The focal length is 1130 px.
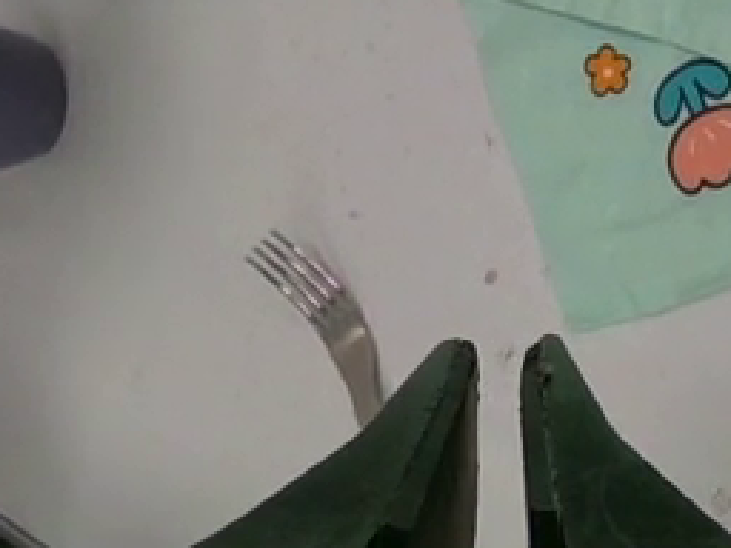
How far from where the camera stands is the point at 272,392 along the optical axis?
0.47 meters

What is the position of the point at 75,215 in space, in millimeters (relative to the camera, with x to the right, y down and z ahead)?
(-138, -29, 571)

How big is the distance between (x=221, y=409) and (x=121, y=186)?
4.60 inches

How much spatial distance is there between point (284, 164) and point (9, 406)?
0.26m

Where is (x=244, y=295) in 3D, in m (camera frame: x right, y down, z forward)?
(-0.048, 0.008, 0.480)

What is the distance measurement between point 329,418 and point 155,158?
14.9 cm

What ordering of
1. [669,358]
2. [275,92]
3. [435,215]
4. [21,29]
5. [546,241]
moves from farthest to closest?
[21,29] > [275,92] > [435,215] > [546,241] > [669,358]

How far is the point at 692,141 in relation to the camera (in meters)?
0.32

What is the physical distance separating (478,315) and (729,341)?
97 mm

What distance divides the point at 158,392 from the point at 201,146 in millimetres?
117

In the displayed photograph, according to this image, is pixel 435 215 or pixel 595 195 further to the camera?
pixel 435 215

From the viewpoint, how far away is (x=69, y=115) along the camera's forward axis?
1.862ft

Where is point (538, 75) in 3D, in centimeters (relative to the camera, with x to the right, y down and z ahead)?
(5.6, -6.4, 35.8)

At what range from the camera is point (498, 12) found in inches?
14.47

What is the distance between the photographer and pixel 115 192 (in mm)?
544

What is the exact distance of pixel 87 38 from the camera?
550 millimetres

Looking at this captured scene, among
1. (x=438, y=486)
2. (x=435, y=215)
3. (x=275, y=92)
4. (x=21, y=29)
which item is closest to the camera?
(x=438, y=486)

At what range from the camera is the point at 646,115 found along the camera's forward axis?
0.33m

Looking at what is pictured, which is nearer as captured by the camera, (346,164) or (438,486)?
(438,486)

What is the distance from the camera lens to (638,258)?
0.34 metres

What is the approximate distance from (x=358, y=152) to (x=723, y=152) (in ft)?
0.50

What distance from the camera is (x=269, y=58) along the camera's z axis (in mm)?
455
